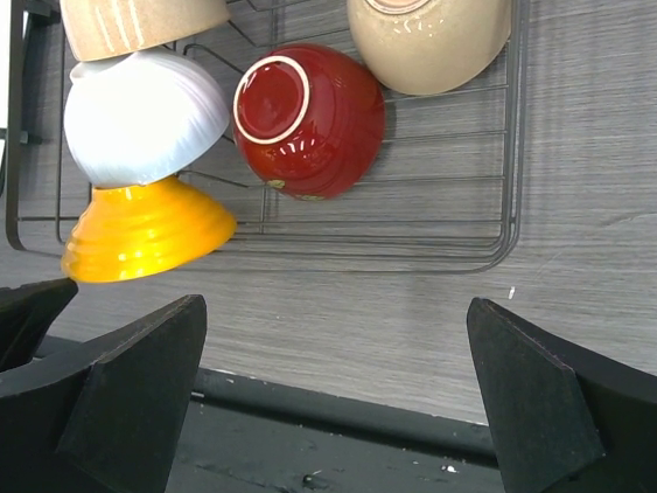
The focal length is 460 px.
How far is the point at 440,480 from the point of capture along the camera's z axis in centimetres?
32.9

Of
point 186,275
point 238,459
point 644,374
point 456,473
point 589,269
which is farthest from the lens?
point 186,275

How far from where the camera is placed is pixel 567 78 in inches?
11.74

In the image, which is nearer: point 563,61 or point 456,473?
point 563,61

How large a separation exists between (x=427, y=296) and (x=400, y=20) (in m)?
0.186

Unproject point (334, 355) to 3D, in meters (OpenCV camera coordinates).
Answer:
(0.005, 0.089, 0.371)

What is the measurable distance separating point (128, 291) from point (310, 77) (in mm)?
312

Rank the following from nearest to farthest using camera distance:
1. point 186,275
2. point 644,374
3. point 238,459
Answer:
point 644,374 → point 238,459 → point 186,275

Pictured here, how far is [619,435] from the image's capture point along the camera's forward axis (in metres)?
0.067

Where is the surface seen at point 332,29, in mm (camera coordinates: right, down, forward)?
(3, -178, 378)

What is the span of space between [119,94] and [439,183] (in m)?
0.223

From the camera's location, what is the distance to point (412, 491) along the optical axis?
337 millimetres

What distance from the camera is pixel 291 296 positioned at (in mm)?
390

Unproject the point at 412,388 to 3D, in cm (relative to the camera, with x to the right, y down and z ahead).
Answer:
(6.4, 10.7, 34.1)

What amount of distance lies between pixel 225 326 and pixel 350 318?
126mm

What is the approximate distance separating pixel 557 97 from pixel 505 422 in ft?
0.854

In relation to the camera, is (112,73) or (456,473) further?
(456,473)

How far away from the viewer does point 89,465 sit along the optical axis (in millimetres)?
83

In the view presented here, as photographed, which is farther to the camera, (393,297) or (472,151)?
(393,297)

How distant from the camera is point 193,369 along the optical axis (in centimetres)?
13.9

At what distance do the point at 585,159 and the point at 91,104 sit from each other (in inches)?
12.73

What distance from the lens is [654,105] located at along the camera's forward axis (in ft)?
0.906

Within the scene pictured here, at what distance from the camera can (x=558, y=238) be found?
298 millimetres
